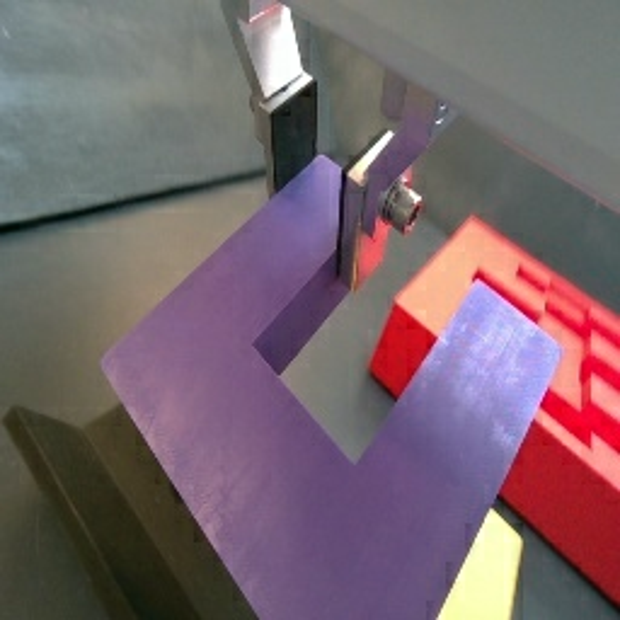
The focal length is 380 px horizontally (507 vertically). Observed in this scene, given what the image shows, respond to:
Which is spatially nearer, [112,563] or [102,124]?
[112,563]

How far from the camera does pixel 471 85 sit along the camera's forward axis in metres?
0.082

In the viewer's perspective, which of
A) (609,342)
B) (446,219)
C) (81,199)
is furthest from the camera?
(446,219)

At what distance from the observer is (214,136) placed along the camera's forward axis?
1.331 ft

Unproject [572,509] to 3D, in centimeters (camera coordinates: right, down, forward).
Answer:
(16.4, 9.1, 22.7)

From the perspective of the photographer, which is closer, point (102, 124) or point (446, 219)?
point (102, 124)

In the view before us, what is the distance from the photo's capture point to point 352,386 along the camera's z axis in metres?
0.279

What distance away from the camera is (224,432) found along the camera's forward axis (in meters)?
0.147

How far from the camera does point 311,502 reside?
13.5 centimetres

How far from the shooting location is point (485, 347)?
0.529 feet

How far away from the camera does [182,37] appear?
0.392 m

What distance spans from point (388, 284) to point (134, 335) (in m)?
0.278

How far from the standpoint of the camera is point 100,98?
318mm

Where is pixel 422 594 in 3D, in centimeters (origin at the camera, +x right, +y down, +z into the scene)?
(3.9, 7.0, 12.2)

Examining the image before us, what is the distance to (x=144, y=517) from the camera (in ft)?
0.561

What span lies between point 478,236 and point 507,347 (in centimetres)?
27.2

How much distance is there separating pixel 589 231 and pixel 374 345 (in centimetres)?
31.9

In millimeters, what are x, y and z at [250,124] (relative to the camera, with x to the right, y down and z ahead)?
(-63, -166, 450)

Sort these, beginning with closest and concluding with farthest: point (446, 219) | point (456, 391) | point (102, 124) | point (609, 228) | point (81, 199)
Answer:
point (456, 391), point (81, 199), point (102, 124), point (609, 228), point (446, 219)

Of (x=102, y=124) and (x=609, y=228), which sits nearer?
(x=102, y=124)

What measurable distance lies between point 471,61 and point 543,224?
0.466m

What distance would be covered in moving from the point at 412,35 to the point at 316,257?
0.338ft

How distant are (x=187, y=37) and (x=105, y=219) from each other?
18.7 cm
